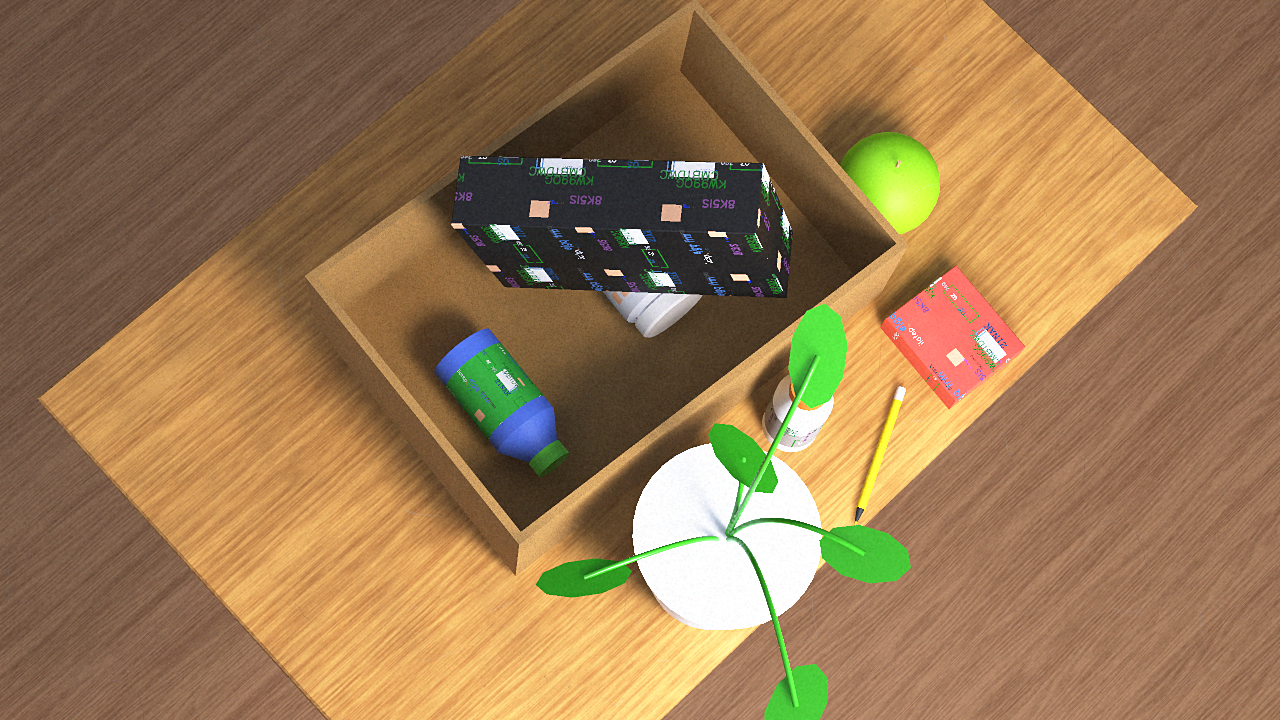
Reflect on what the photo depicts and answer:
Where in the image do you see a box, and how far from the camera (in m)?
[625, 225], 1.562 m

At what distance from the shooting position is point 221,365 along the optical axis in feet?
5.67

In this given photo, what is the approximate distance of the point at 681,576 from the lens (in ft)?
5.19

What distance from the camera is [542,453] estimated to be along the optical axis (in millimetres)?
1682

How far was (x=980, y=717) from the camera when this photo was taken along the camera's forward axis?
264.2cm

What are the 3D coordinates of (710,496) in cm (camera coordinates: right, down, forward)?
(5.2, 10.0, 160.0)

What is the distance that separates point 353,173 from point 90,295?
102.9 centimetres

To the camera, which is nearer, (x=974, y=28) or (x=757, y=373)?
(x=757, y=373)

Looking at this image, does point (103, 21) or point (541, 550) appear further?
point (103, 21)

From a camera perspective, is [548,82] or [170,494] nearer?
[170,494]

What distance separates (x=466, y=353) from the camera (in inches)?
66.41

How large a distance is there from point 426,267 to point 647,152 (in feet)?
0.68

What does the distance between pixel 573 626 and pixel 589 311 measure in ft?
0.84

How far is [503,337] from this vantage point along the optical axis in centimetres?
175.0

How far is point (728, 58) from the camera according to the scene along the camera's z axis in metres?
1.72

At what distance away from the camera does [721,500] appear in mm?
1600

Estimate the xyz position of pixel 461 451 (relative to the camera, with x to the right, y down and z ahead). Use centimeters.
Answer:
(-14.1, 7.2, 172.1)

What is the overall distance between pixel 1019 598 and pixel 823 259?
1023 mm
